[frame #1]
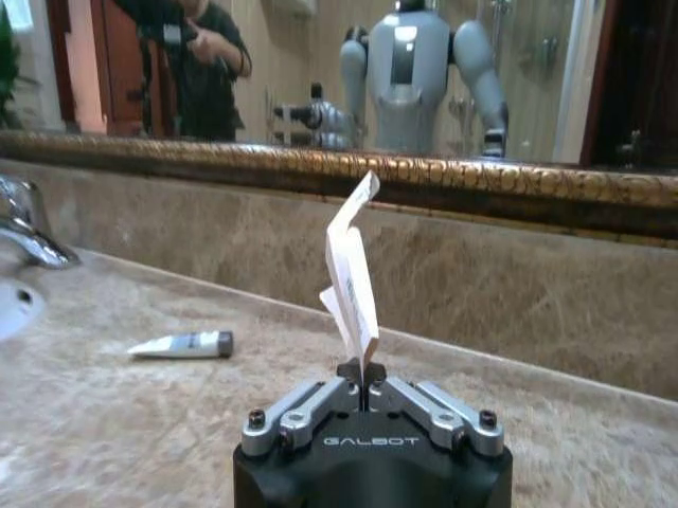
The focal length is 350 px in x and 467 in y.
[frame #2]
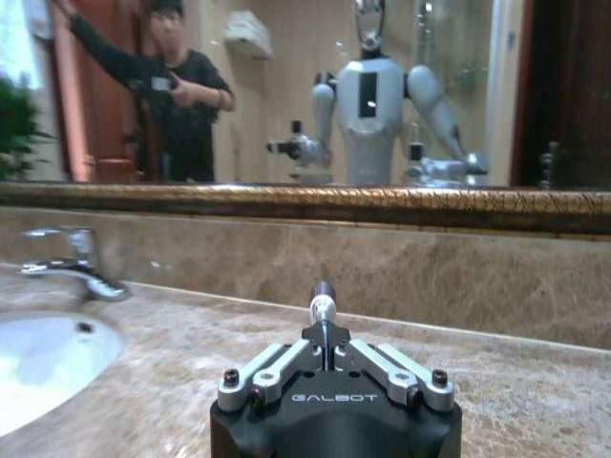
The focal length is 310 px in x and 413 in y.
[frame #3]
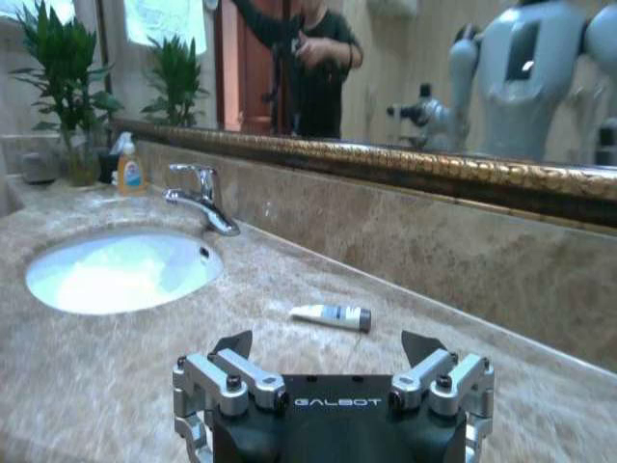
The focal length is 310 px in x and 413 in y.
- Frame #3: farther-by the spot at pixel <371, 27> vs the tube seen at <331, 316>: 2.08 meters
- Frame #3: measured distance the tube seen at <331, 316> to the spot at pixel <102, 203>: 0.92 meters
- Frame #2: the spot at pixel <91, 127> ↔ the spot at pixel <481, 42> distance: 2.87 meters
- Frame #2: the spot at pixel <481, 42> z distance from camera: 2.15 meters
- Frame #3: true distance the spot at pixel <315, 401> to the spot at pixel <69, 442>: 0.29 meters
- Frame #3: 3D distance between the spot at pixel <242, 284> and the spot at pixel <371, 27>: 2.45 meters
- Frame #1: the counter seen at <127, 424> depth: 0.31 meters
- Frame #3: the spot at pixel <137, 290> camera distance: 0.54 meters
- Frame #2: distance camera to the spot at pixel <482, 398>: 0.38 meters
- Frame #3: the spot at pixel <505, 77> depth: 1.07 meters
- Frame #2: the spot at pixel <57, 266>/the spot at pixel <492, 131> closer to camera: the spot at pixel <57, 266>
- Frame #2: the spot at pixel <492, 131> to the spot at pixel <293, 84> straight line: 1.84 meters
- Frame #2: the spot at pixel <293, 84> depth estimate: 3.06 meters
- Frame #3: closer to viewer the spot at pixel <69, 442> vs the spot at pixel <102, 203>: the spot at pixel <69, 442>
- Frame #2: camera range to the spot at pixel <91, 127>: 2.32 meters
